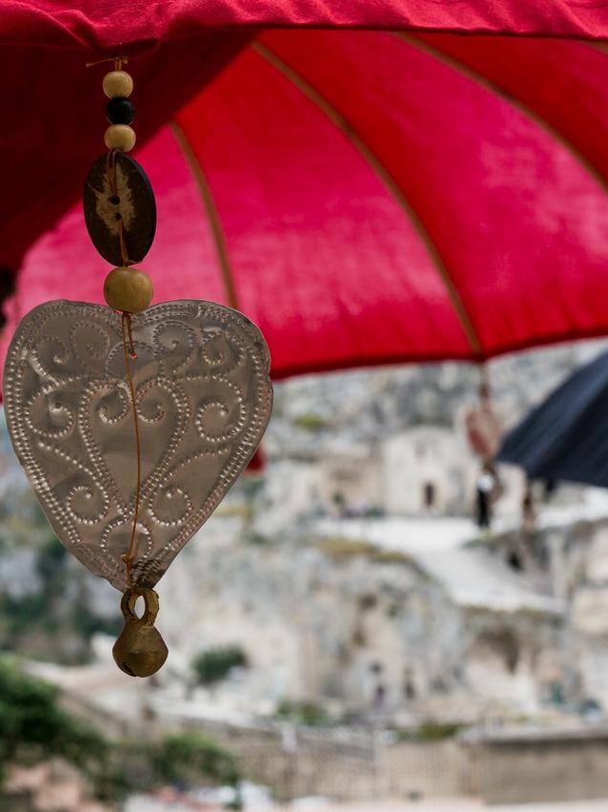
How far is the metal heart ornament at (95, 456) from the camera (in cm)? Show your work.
Opposite edges: (153, 304), (151, 587)
Real size ≈ 20.5 cm
Size in the image = √((153 - 151)² + (587 - 304)²) = 283 px
Focal length ≈ 1180 px
Depth = focal length × real size / size in the image = 1180 × 20.5 / 283 = 85.5 cm
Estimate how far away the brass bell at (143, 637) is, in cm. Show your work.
Opposite edges: (152, 589), (137, 677)
Real size ≈ 5.9 cm
Size in the image = √((152 - 137)² + (677 - 589)²) = 89 px
Depth = focal length × real size / size in the image = 1180 × 5.9 / 89 = 78.2 cm
